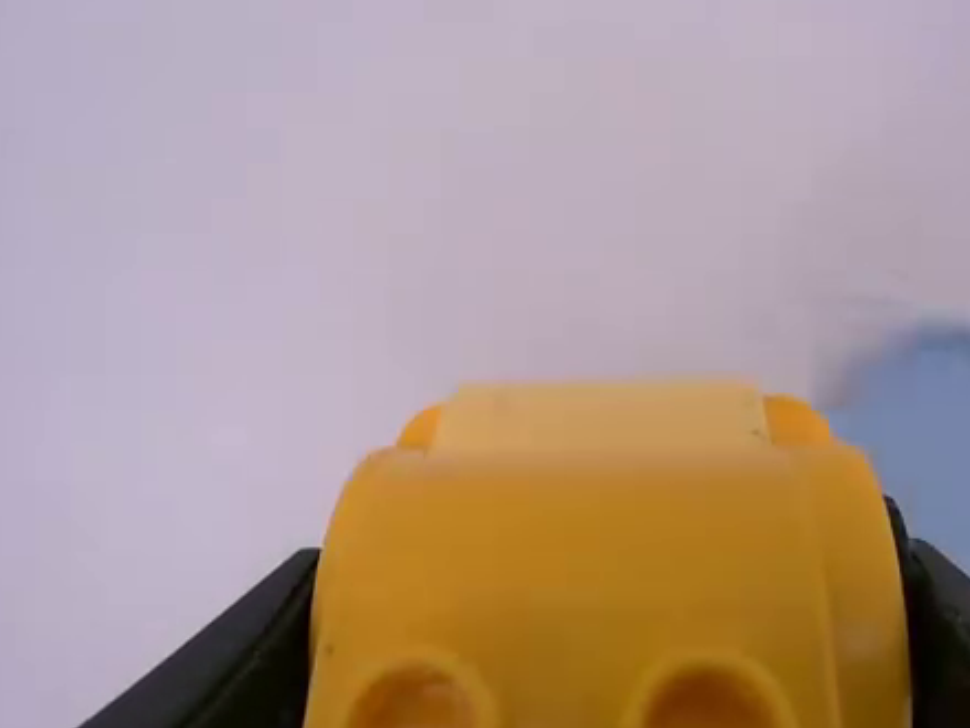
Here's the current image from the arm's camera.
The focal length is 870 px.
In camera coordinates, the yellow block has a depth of three inches.
